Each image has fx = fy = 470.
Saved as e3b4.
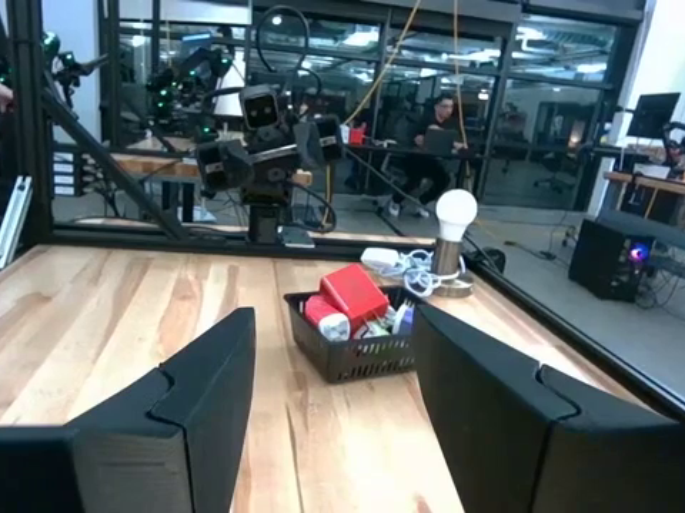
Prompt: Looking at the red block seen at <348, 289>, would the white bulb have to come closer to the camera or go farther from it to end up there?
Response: closer

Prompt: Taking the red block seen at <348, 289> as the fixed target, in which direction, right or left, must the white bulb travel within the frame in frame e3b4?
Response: left

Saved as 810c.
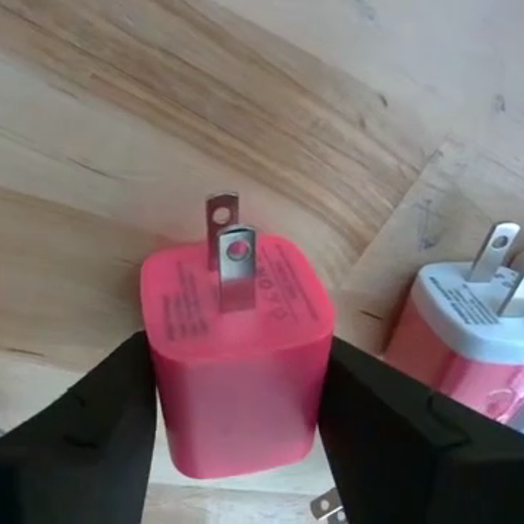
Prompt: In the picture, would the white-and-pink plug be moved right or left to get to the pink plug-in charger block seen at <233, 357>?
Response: left

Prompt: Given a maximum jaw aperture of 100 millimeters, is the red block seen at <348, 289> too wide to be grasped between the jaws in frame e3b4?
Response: No

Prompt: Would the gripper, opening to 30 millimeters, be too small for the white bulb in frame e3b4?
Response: Yes

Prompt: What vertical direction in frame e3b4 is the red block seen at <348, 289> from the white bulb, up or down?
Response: down

